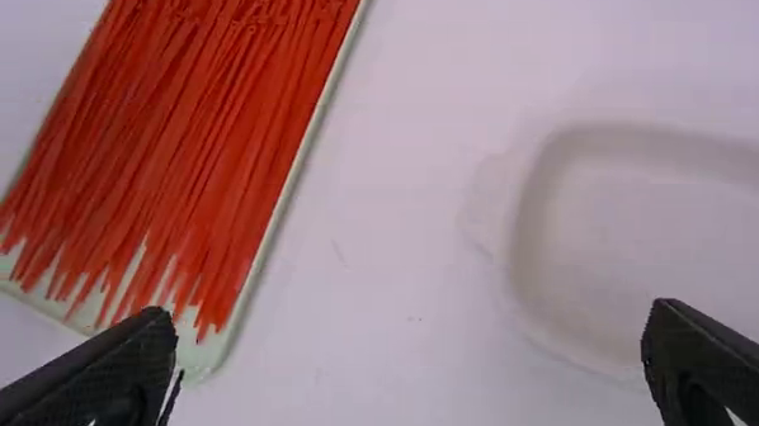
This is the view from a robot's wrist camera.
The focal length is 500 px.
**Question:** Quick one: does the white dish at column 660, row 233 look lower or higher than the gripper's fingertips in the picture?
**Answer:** Higher.

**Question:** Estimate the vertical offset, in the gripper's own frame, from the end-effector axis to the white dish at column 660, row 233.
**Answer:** Down by 10.4 cm.

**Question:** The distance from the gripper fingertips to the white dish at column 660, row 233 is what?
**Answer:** Approx. 25.6 cm.

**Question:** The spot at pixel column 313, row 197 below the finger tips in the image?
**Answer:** No.

